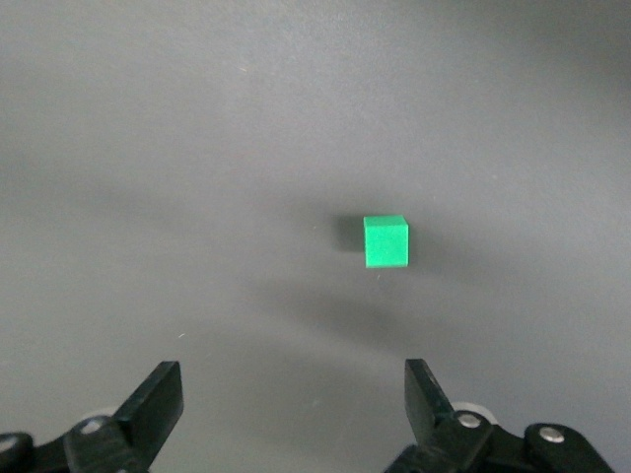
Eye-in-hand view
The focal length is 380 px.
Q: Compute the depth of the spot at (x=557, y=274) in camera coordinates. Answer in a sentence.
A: Measured from the camera, the spot at (x=557, y=274) is 348 mm away.
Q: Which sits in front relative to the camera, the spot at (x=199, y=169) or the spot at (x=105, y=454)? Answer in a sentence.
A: Looking at the spot at (x=199, y=169) and the spot at (x=105, y=454), the camera sits closer to the spot at (x=105, y=454).
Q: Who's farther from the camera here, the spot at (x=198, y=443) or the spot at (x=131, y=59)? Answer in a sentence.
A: Depth comparison of the spot at (x=198, y=443) and the spot at (x=131, y=59): the farther is the spot at (x=198, y=443).
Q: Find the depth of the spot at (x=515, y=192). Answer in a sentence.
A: The distance between the lens and the spot at (x=515, y=192) is 328 mm.
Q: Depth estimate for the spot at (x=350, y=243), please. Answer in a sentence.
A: The spot at (x=350, y=243) lies at roughly 349 mm from the camera.
